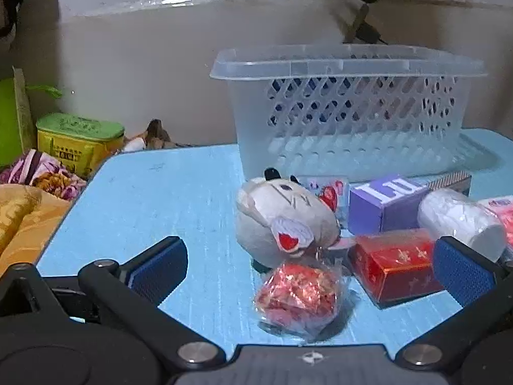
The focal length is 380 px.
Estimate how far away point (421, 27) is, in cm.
114.7
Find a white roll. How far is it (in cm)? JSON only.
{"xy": [460, 223], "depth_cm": 24.1}
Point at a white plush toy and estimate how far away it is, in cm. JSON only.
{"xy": [284, 220], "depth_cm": 22.7}
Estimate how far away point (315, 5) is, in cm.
108.6
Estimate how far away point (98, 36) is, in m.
1.008
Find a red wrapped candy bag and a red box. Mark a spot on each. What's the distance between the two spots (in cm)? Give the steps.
Red wrapped candy bag: pixel (302, 294), depth: about 19.5 cm
Red box: pixel (396, 263), depth: about 22.1 cm
Difference in the image plane: about 5.7 cm
Depth difference = 22.1 - 19.5 = 2.6 cm
Straight-line distance = sqrt(difference in the image plane^2 + depth difference^2) = sqrt(5.7^2 + 2.6^2) = 6.3 cm
